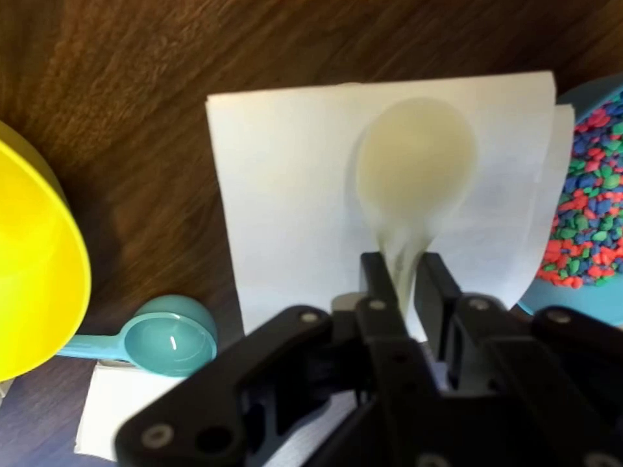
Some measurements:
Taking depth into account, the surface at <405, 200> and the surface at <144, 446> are 11 cm apart.
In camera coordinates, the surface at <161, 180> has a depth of 29 cm.
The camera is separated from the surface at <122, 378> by 36 cm.
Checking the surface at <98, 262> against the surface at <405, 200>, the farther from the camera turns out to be the surface at <98, 262>.
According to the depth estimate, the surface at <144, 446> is 8 cm from the camera.
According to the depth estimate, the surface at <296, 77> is 26 cm from the camera.
